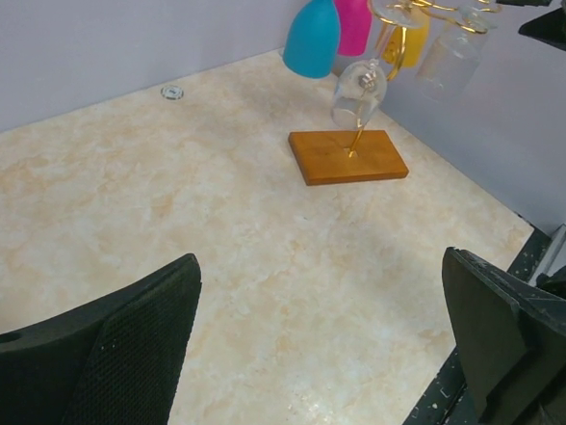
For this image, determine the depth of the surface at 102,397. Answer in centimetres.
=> About 8.6 centimetres.
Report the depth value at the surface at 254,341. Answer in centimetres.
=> About 54.5 centimetres.
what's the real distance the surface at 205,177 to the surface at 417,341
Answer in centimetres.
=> About 41.8 centimetres.
